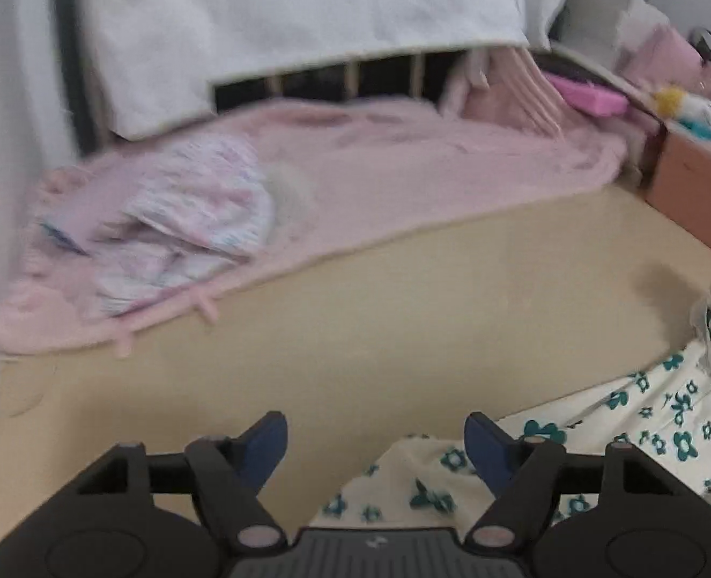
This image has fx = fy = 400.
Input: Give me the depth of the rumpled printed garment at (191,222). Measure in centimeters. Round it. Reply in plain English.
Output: In camera coordinates, the rumpled printed garment at (191,222) has a depth of 29 centimeters.
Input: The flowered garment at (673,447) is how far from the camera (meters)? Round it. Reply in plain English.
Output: The range from the camera to the flowered garment at (673,447) is 0.19 meters.
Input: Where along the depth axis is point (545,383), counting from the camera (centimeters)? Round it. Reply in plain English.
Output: In this image, the depth of point (545,383) is roughly 25 centimeters.
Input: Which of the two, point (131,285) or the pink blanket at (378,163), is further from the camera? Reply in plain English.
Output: Looking at point (131,285) and the pink blanket at (378,163), the one further back is the pink blanket at (378,163).
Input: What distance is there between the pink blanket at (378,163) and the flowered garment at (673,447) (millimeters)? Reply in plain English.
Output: The pink blanket at (378,163) and the flowered garment at (673,447) sit about 430 millimeters from each other.
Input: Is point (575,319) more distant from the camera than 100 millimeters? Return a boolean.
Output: true
